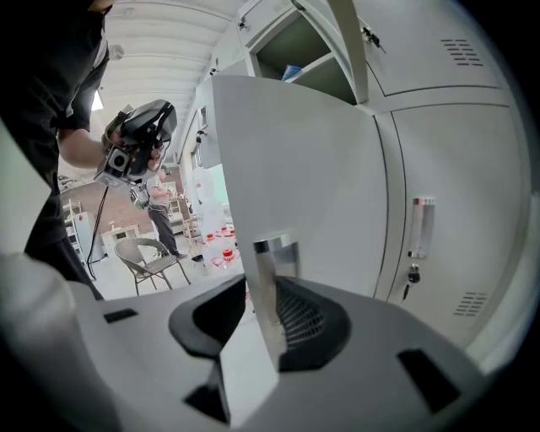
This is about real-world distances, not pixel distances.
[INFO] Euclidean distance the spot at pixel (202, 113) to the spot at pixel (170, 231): 7 ft
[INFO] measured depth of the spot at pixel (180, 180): 13 ft
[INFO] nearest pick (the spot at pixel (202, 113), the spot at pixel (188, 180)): the spot at pixel (202, 113)
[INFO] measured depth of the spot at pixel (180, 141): 9 ft
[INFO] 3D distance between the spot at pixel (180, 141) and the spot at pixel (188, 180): 4 ft
